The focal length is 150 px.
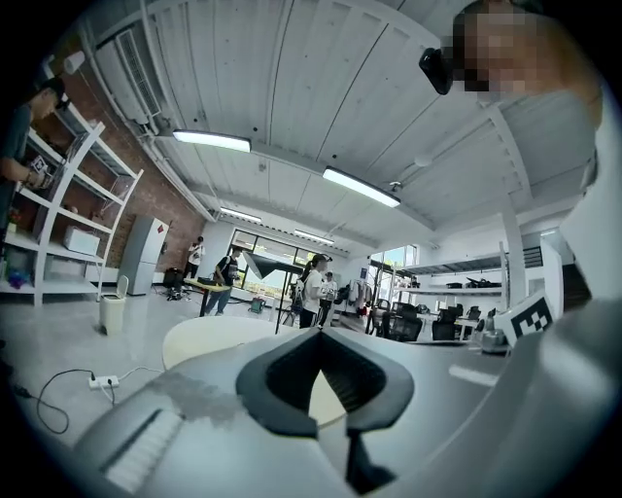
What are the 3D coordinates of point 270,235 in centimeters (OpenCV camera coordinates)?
(-141.2, -51.3, 460.5)

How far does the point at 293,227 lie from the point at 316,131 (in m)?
3.056

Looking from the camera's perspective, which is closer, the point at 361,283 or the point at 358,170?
the point at 358,170

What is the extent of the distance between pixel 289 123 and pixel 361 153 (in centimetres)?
90.8

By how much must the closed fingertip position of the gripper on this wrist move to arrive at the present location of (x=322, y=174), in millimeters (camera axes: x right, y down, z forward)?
(93, -1061, 1671)

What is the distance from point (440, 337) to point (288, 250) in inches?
170.23

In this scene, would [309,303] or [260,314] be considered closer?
[309,303]

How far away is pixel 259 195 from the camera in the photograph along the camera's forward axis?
304.4 cm

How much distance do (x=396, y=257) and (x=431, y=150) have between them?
4.737m

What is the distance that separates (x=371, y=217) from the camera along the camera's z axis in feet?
9.368

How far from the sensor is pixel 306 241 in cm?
485.2

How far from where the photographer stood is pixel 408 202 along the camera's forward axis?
6.920ft

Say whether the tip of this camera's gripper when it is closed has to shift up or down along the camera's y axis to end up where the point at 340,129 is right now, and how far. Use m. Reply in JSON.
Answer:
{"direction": "up", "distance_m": 1.370}

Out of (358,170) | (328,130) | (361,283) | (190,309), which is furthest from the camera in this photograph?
(361,283)

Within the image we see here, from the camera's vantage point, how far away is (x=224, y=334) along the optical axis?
2.250ft

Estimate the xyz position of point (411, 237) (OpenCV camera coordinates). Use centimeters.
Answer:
(211.5, -30.4, 285.4)

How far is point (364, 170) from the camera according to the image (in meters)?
1.783

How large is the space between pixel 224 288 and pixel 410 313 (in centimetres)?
260.8

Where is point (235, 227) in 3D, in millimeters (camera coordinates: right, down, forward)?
(-2536, -795, 4362)

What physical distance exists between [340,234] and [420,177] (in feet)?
7.714

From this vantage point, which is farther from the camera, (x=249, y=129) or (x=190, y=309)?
(x=190, y=309)

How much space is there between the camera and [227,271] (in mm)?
2491

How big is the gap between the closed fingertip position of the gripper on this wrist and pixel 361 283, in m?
5.395

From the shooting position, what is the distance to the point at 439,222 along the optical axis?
7.405ft

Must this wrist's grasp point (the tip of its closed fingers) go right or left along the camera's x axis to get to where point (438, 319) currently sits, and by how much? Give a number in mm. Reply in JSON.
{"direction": "right", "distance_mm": 1223}

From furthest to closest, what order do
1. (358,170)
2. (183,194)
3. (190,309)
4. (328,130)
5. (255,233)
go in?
1. (255,233)
2. (183,194)
3. (190,309)
4. (358,170)
5. (328,130)

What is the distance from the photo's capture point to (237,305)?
3.666 metres
